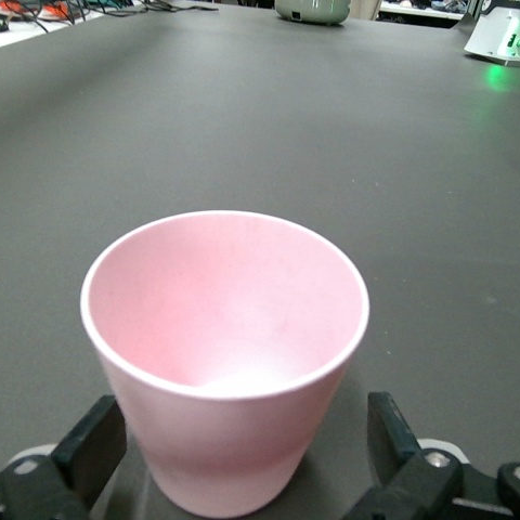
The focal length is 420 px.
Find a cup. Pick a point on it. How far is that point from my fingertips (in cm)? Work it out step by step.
Where the fingertips would meet: at (248, 423), depth ≈ 16.4 cm
Cup: at (223, 314), depth ≈ 15.7 cm
Forward = object depth − fingertip depth = 15.7 − 16.4 = -0.7 cm
Right of the fingertips ≈ -0.9 cm
Down from the fingertips ≈ -4.4 cm
Total distance = √(forward² + right² + down²) = √((-0.7)² + (-0.9)² + (-4.4)²) = 4.5 cm
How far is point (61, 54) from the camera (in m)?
0.673
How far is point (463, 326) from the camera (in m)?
0.228
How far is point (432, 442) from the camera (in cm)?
16.5
